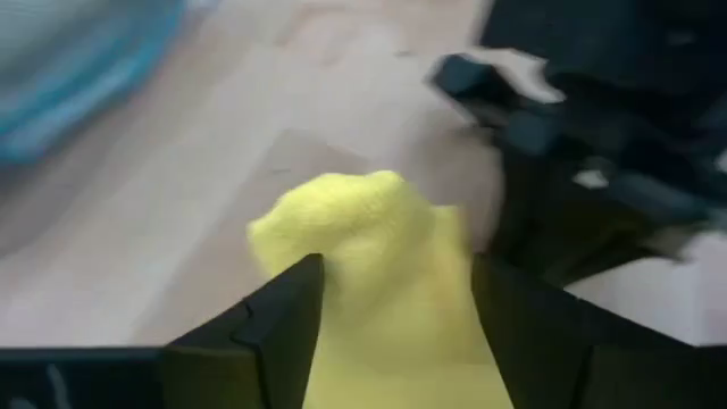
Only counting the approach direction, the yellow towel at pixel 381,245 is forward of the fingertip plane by 2 centimetres.
